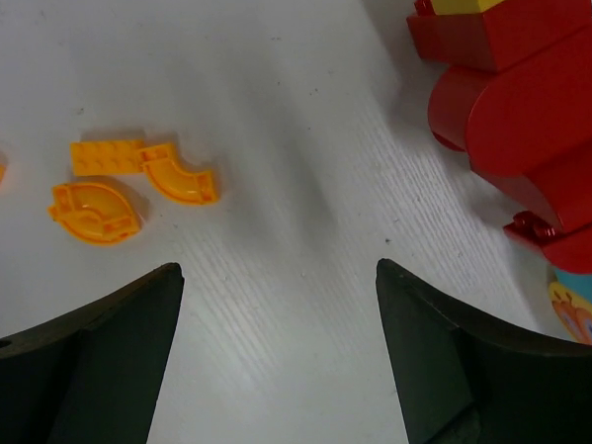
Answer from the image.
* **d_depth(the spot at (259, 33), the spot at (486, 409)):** 109 millimetres
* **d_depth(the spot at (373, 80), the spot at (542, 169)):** 43 millimetres
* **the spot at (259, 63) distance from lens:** 178 millimetres
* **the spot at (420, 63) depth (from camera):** 177 millimetres
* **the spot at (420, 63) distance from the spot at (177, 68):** 112 millimetres
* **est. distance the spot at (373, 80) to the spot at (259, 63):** 53 millimetres
